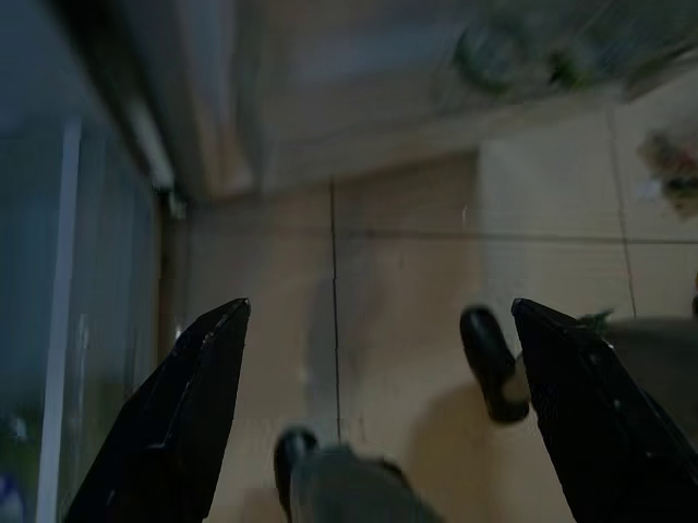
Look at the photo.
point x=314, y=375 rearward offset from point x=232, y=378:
54.7 cm
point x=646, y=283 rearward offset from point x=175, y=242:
20.1 cm
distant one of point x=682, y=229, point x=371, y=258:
point x=682, y=229
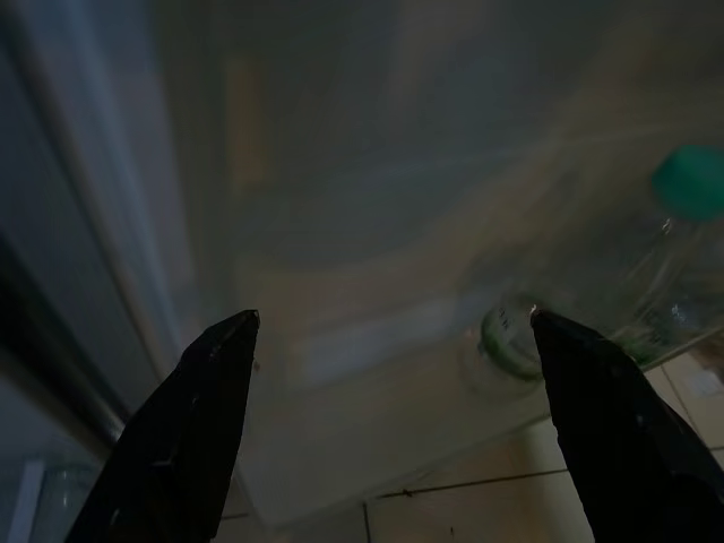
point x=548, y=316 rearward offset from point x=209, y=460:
2.8 cm
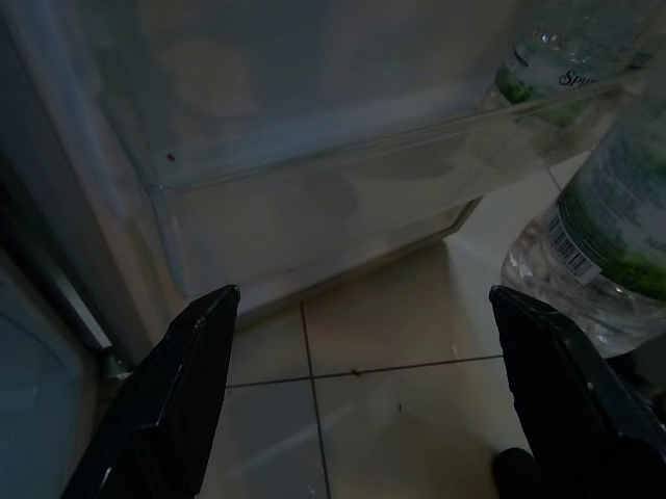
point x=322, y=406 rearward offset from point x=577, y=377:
62.7 cm
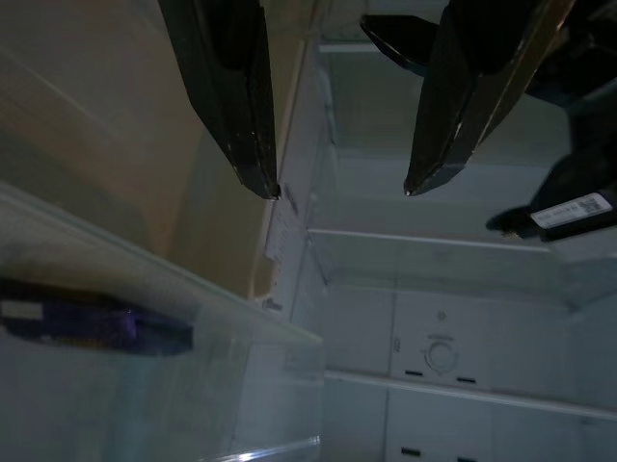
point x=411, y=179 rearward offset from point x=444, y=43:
2.8 cm
